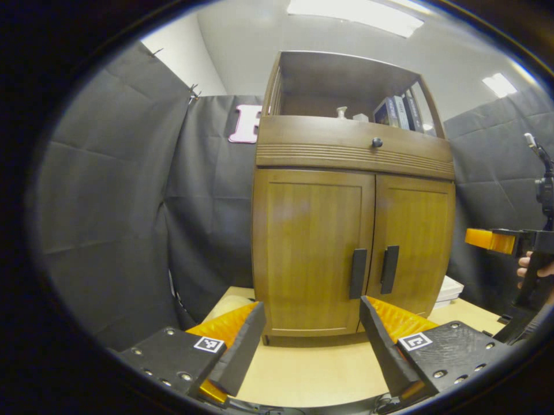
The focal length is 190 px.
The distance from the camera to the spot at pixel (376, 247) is 15 inches.
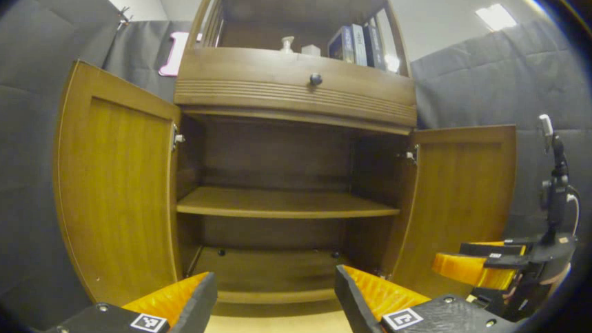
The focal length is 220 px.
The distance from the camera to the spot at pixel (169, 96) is 36 inches.
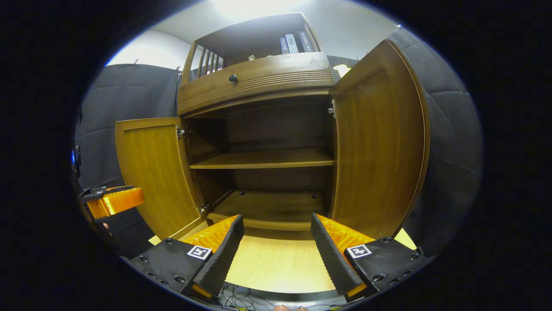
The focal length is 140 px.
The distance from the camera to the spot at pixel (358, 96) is 7 inches.
